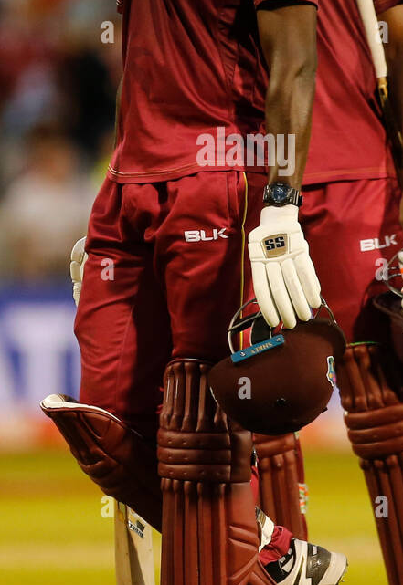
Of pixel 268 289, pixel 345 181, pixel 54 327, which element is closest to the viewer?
pixel 268 289

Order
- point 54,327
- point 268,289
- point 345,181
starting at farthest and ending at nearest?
1. point 54,327
2. point 345,181
3. point 268,289

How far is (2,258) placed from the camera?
1537 cm

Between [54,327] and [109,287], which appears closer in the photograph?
[109,287]

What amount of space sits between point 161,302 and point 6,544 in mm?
4807

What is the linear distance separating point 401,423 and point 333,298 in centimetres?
44

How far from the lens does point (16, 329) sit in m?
15.2

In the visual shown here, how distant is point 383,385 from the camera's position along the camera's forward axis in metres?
6.67

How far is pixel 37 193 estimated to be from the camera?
15323mm

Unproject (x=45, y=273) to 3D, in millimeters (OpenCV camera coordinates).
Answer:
(-1111, -137, 15333)

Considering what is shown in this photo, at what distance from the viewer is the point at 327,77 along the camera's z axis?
669 cm

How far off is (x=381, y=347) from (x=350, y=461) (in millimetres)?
8598

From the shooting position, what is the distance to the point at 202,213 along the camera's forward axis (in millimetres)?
5892

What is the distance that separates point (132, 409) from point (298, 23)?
4.03ft

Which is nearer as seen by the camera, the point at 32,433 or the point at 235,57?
the point at 235,57

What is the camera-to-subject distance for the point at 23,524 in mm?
11614

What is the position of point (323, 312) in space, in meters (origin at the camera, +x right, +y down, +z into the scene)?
(0.33, 0.05, 5.82)

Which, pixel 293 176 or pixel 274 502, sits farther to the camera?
pixel 274 502

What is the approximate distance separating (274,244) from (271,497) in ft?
5.26

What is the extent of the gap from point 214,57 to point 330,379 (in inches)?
38.0

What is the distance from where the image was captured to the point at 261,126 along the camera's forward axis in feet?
19.7

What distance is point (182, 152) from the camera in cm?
596

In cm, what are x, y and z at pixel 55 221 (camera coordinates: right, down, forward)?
(-104, -51, 1536)
